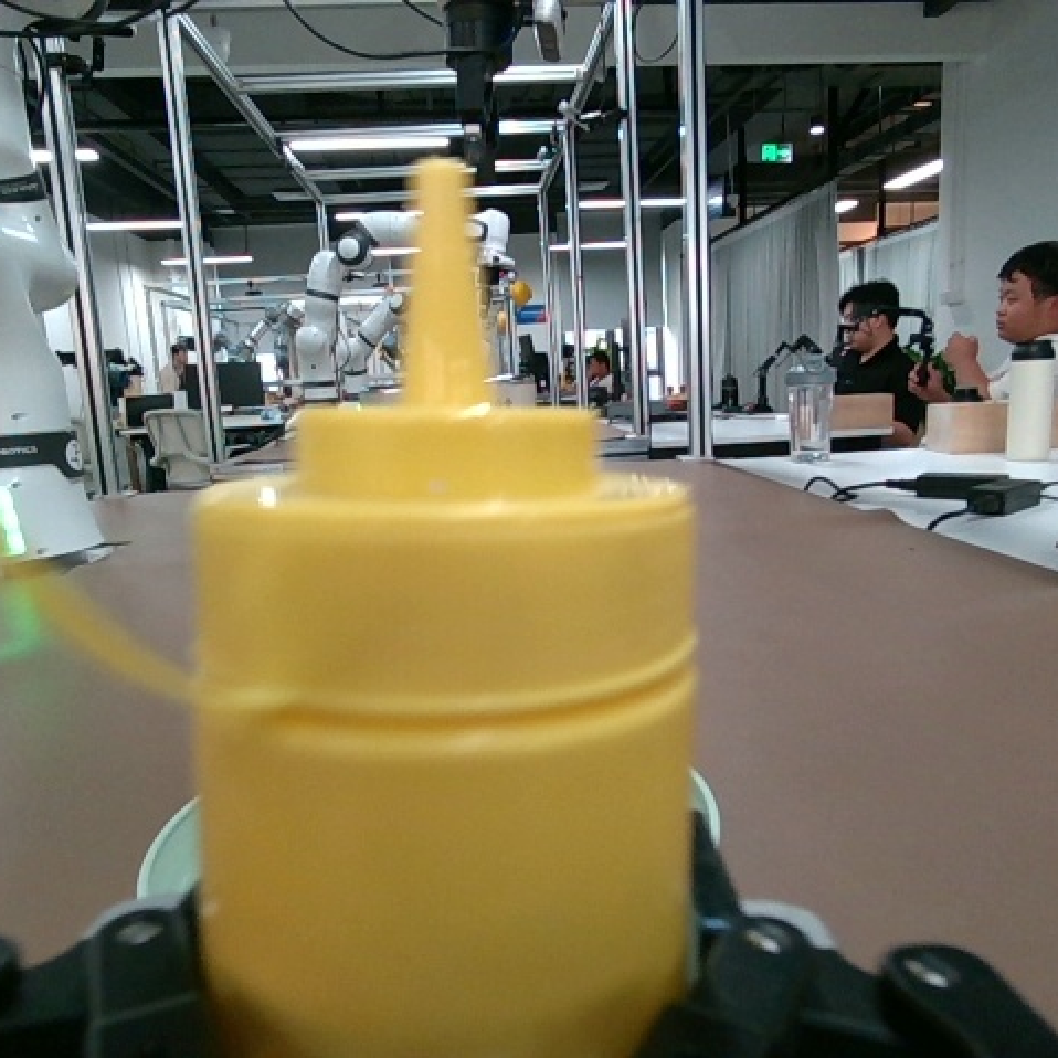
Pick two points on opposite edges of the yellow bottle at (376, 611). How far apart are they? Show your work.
Physical size ≈ 5.4 cm
Edges: (199, 611), (690, 611)
Size in pixels = 690 − 199 = 491 px
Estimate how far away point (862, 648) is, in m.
0.542
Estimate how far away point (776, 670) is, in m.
0.509
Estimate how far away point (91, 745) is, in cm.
45.1
